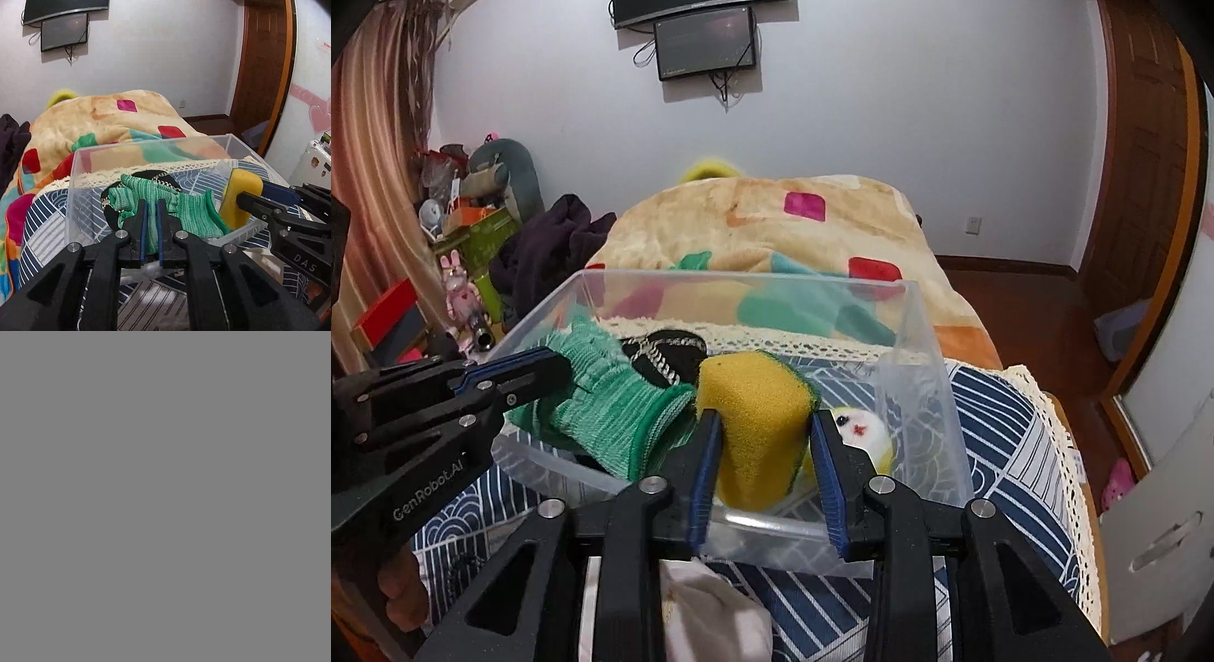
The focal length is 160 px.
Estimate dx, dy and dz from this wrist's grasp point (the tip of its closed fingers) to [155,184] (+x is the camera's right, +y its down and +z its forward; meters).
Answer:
(0.000, -0.016, 0.019)

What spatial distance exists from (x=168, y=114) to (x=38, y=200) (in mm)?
625

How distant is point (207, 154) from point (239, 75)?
211.0 cm

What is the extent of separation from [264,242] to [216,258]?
0.560 ft

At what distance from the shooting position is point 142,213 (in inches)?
4.02

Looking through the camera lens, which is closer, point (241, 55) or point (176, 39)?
point (176, 39)

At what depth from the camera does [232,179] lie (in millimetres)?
145

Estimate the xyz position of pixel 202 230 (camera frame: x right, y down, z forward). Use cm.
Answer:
(3.3, 5.6, 12.5)

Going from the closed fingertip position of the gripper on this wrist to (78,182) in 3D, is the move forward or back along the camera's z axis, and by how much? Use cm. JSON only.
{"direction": "forward", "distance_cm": 2.2}

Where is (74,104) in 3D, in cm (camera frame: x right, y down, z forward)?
(-38.5, -26.3, 55.5)

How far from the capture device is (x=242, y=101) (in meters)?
1.840

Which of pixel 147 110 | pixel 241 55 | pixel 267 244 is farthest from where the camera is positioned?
pixel 241 55

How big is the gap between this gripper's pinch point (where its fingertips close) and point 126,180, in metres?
0.042

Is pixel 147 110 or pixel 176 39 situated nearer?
pixel 147 110

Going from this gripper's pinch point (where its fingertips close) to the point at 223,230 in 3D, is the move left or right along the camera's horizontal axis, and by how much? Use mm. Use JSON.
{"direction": "right", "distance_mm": 63}

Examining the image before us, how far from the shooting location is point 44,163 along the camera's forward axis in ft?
1.327

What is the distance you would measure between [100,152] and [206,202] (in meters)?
0.151

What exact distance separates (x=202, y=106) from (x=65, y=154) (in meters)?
1.847

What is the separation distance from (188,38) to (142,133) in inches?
58.70

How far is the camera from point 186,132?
561 millimetres

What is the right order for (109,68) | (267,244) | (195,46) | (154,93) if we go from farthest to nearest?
1. (195,46)
2. (109,68)
3. (154,93)
4. (267,244)

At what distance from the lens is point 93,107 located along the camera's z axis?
0.568 m

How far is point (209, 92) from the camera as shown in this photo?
5.992ft

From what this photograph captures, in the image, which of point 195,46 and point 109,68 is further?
point 195,46

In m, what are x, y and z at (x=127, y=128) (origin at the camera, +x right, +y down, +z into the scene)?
(-0.117, -0.116, 0.465)

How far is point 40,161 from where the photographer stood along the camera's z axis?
0.397m

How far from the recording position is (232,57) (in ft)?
5.294
